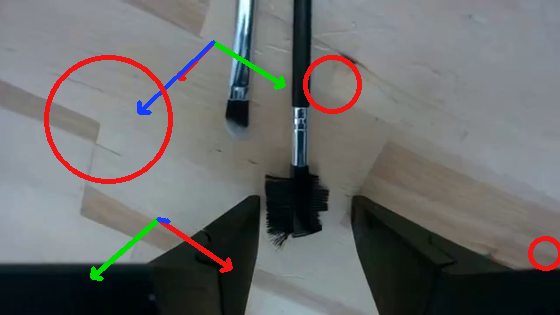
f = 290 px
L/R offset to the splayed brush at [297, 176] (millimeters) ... left: 5
